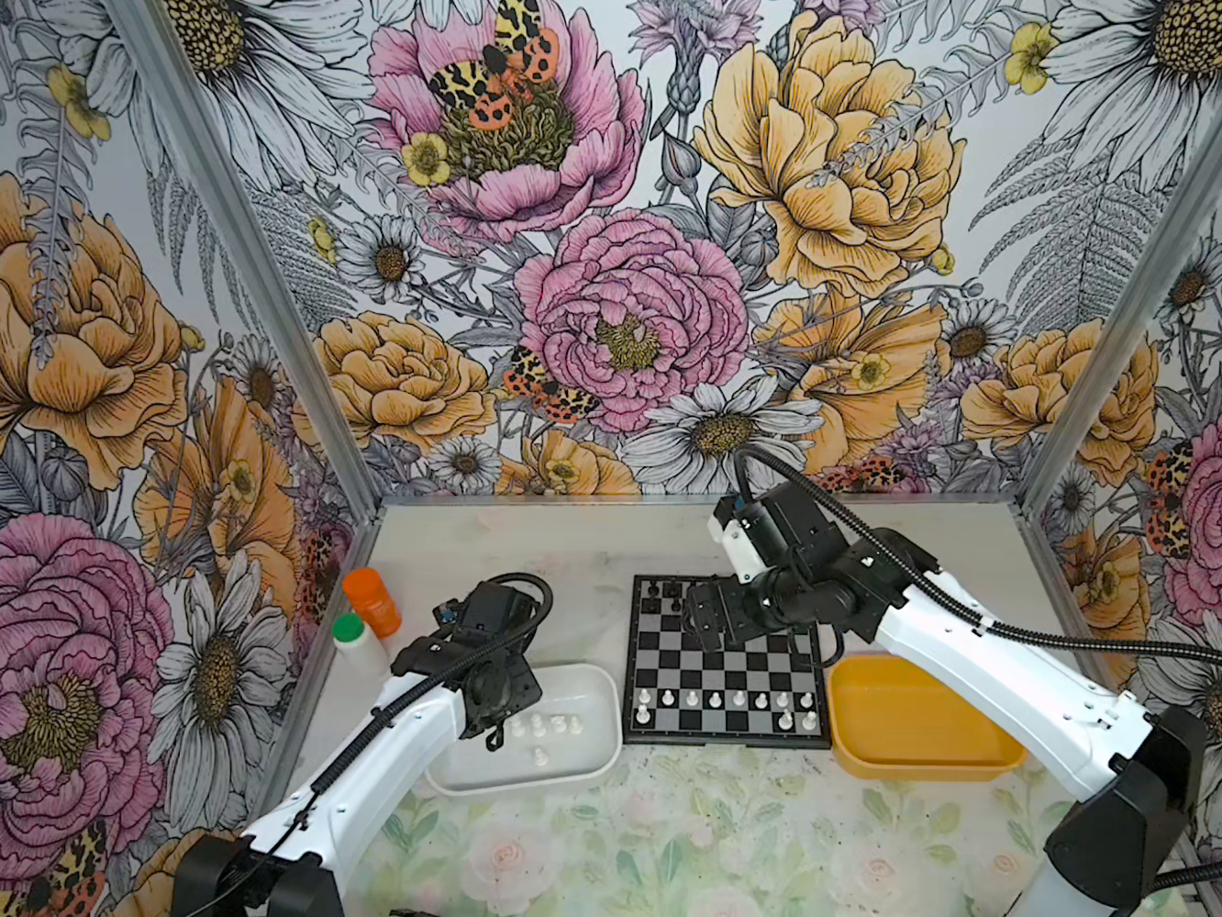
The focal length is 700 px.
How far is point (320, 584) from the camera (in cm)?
112.1
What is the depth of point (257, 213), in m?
0.91
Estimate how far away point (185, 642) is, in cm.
81.4
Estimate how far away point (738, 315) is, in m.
1.02
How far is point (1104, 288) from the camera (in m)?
0.99
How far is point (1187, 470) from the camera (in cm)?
91.6
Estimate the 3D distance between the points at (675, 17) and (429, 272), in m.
0.44
